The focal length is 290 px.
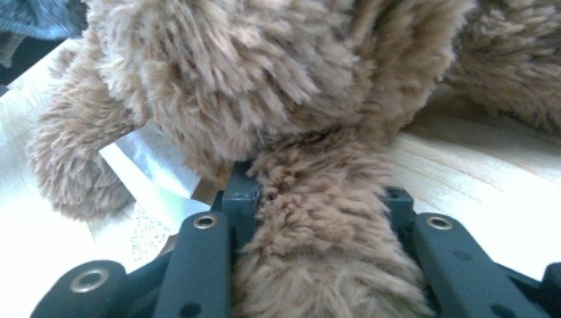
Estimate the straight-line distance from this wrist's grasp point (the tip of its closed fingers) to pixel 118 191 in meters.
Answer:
0.118

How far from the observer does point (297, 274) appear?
0.066m

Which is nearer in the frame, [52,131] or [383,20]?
[383,20]

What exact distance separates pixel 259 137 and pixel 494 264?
6.3 centimetres

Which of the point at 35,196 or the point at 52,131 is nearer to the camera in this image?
the point at 52,131

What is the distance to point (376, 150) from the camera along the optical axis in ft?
0.292

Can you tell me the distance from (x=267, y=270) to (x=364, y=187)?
34 millimetres

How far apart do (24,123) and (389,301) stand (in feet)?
1.301

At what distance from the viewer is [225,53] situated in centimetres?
6.9

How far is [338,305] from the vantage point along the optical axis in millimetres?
61

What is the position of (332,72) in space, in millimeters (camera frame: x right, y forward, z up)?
(13, 72, 22)

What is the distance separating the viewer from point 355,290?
0.063m

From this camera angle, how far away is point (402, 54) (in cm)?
7.5

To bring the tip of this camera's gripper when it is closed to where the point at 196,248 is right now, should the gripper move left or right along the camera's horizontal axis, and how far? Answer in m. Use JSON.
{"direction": "left", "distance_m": 0.028}

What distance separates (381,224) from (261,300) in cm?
3.4

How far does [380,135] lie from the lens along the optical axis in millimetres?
92

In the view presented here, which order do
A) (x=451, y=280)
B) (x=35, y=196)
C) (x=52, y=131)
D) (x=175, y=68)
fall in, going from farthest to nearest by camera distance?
(x=35, y=196) > (x=52, y=131) > (x=175, y=68) > (x=451, y=280)

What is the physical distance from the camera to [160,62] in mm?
77

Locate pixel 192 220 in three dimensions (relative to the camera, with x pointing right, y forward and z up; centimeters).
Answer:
(-2.3, 7.5, -1.6)

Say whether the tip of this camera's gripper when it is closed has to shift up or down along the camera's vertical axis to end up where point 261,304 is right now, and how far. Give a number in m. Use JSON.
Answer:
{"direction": "down", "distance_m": 0.024}

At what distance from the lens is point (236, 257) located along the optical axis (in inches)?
2.92

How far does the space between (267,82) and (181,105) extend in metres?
0.026

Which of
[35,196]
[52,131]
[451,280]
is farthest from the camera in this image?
[35,196]

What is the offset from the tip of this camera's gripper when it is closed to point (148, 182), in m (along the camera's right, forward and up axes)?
(-0.068, 0.017, -0.002)

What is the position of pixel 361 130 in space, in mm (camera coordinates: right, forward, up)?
(26, 89, 9)

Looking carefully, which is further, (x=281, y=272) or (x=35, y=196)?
(x=35, y=196)

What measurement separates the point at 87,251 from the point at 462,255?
0.184 m
